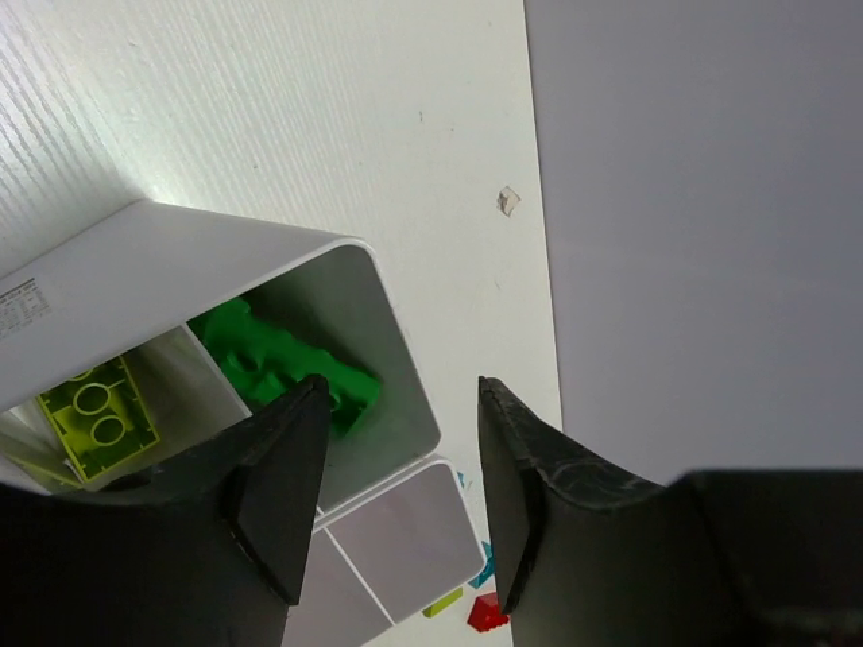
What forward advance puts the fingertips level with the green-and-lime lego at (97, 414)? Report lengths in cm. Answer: 2.5 centimetres
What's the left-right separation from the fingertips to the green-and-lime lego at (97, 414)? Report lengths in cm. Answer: Left by 12.6 centimetres
